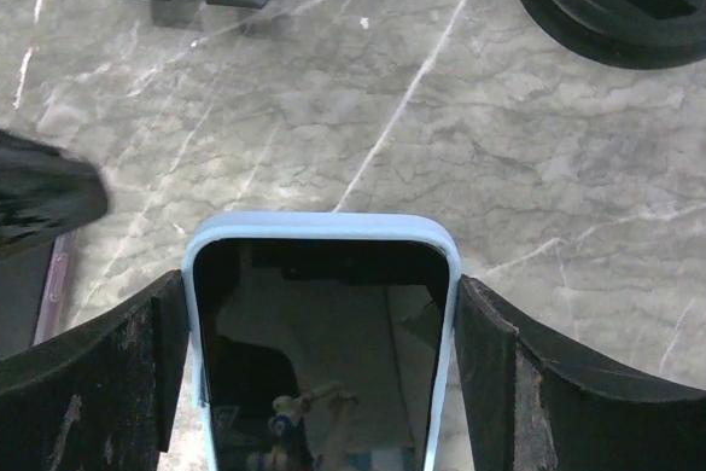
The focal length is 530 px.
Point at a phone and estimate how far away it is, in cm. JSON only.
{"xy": [322, 289], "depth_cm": 14.0}
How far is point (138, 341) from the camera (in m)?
0.103
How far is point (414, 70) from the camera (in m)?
0.227
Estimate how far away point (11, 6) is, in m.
0.256
